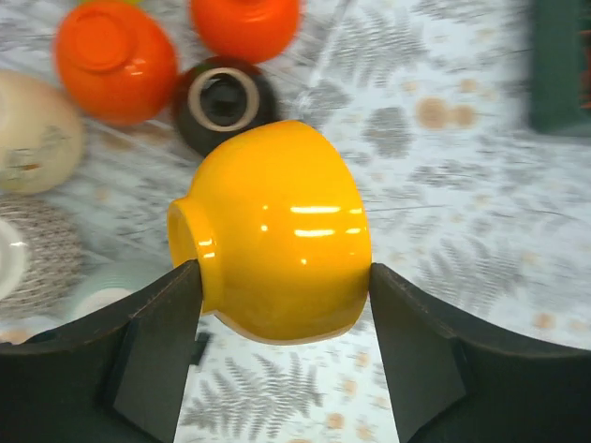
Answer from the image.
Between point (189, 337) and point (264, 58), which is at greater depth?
point (264, 58)
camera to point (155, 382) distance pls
around 9.9 centimeters
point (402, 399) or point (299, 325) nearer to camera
point (402, 399)
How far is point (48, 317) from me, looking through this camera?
around 37.6 centimeters
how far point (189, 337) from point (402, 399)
around 7.4 centimeters
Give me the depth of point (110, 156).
around 38.8 centimeters
